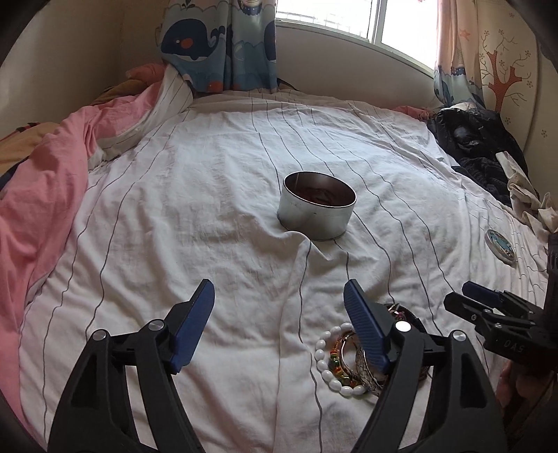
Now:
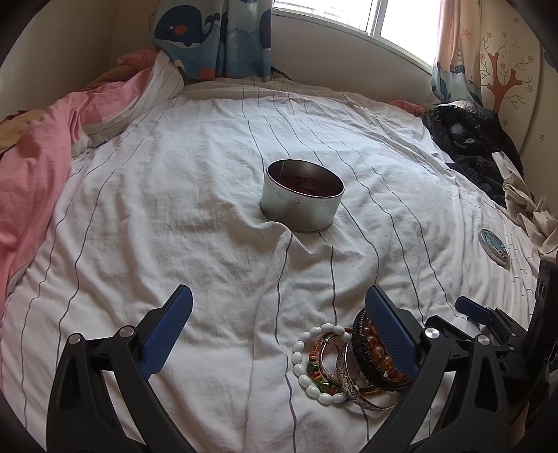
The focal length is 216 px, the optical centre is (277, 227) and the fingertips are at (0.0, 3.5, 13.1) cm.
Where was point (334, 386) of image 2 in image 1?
[354, 380]
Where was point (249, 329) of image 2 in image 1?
[274, 331]
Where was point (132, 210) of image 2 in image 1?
[155, 222]
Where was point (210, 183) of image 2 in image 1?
[230, 196]
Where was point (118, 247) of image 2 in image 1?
[144, 258]
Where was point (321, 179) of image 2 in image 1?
[334, 190]
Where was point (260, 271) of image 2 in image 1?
[283, 277]
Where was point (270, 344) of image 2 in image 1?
[295, 343]
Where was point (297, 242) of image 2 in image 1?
[315, 250]
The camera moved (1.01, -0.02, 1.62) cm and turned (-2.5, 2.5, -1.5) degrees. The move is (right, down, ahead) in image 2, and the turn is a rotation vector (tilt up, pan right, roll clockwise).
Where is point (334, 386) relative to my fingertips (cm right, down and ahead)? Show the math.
In image 1: (354, 380)
Lens distortion: noticeable, but triangulation still works here
Corrected for the turn = (354, 380) rotated by (2.5, -2.5, 1.5) degrees = (338, 366)
Parallax in y = 366 - 386 = -20 px
Pixels from centre = 366 - 227 = 139 px
Depth = (focal length * move down - pixels from centre * move ahead) / parallax = (216 * (-0.02) - 139 * 1.62) / (-20) = (-4.32 - 225.18) / (-20) = -229.5 / (-20) = 11.5 cm
Right of the camera ≈ 3.9 cm
Down from the camera ≈ 11.0 cm
From the fingertips = (right, down, depth) - fingertips = (3.9, 11.0, 11.5) - (0.0, 3.5, 13.1) = (3.9, 7.5, -1.6) cm
Between the fingers? no
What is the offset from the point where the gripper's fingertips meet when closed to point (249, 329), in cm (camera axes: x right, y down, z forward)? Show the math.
In image 1: (274, 331)
Lens distortion: too large to triangulate
Depth by eye ≈ 14.9 cm
Right of the camera ≈ -2.1 cm
Down from the camera ≈ 7.7 cm
From the fingertips = (right, down, depth) - fingertips = (-2.1, 7.7, 14.9) - (0.0, 3.5, 13.1) = (-2.1, 4.2, 1.8) cm
Between the fingers? no
